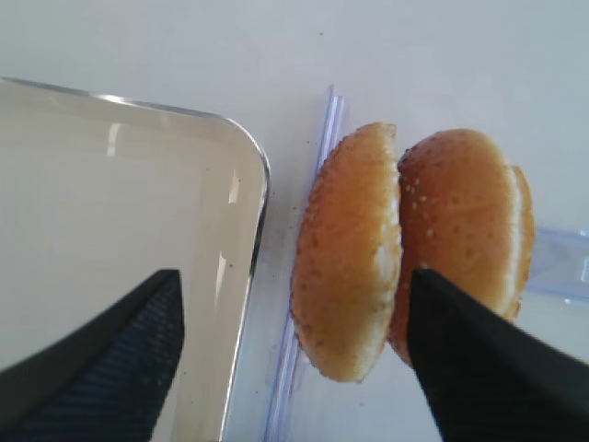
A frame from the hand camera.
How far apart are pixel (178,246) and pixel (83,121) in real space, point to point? 76 millimeters.
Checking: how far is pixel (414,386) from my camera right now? 237 millimeters.
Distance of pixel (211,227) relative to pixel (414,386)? 134 millimeters.
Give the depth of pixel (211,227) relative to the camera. 228 millimeters.
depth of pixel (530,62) 226 millimeters.
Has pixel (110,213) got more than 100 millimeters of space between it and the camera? Yes.
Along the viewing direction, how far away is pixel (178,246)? 228 millimeters.
